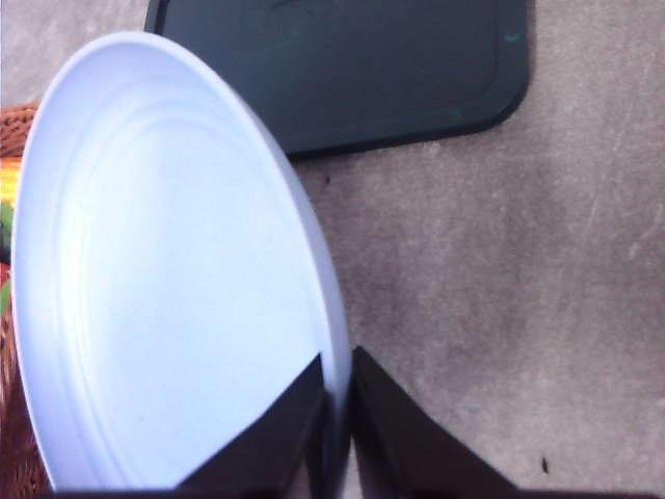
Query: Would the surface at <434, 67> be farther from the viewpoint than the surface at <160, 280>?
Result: Yes
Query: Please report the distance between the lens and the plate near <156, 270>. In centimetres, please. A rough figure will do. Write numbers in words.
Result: Eighteen centimetres
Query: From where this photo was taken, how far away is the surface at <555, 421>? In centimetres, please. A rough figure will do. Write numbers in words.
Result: Eighteen centimetres
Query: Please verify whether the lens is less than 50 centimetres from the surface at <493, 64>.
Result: Yes
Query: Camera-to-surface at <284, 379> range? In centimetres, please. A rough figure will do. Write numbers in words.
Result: Fourteen centimetres
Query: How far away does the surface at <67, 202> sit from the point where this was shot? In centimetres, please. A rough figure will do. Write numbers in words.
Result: Twenty-one centimetres
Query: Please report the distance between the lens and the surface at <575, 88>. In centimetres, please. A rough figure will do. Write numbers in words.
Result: Twenty centimetres
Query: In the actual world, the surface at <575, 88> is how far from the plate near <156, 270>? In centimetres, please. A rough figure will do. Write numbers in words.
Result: Nineteen centimetres
